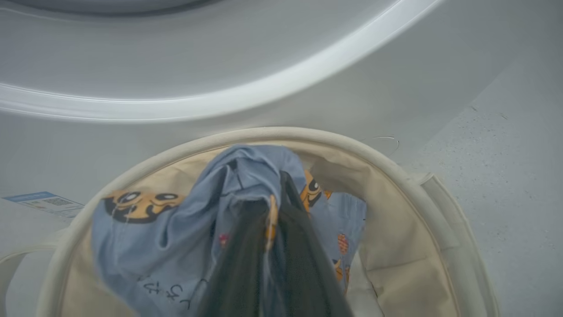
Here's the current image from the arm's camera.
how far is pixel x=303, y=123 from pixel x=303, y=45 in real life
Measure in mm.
79 mm.
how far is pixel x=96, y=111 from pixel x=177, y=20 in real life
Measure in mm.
108 mm.
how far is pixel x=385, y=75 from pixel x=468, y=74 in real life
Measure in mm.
91 mm.
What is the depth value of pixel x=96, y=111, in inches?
6.9 in.
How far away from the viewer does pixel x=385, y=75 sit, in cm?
18.1 cm.
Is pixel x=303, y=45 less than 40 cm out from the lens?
Yes.
